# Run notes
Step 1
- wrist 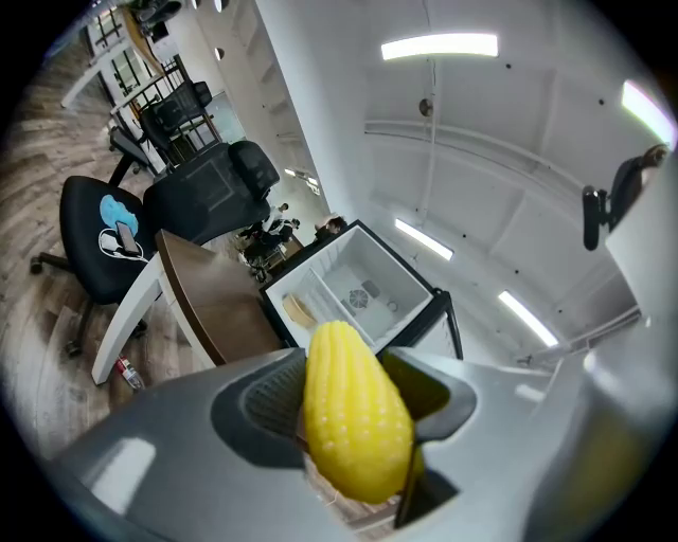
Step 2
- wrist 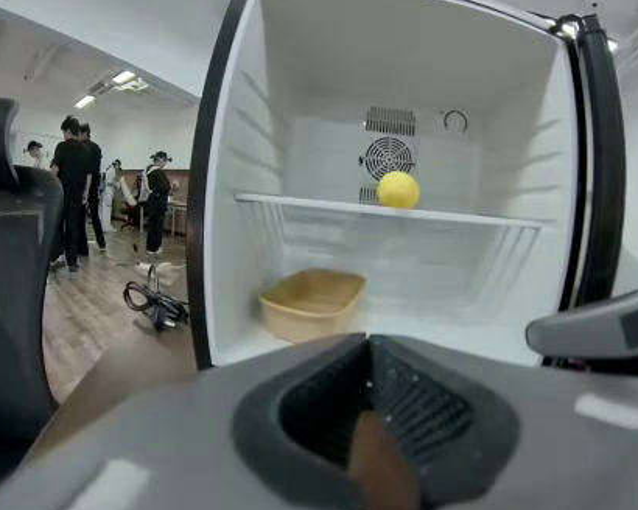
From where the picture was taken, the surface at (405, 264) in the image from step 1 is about 540 mm away.
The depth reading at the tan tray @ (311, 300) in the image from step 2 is 401 mm.
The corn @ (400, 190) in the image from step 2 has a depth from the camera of 232 mm.
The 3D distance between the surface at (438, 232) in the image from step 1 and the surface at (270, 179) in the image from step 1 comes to 3029 mm.
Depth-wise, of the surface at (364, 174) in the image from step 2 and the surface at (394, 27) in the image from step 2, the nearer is the surface at (394, 27) in the image from step 2.
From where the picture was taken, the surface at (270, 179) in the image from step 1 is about 720 mm away.
